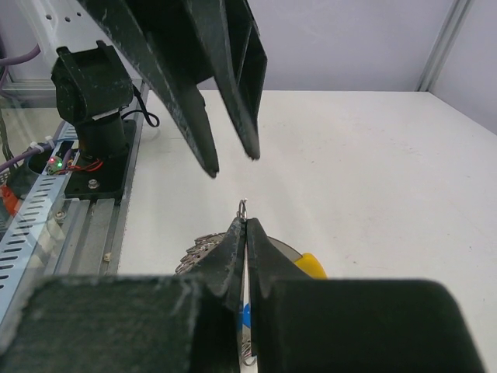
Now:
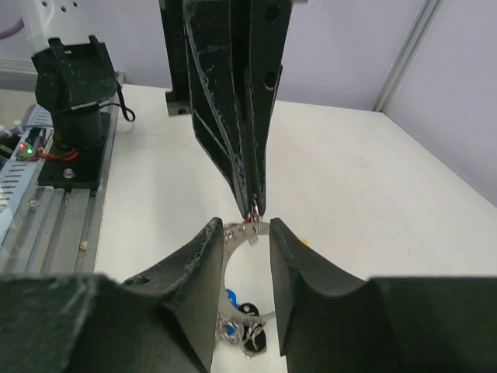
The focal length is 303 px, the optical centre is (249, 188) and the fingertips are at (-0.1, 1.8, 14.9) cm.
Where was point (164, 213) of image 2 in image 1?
[186, 218]
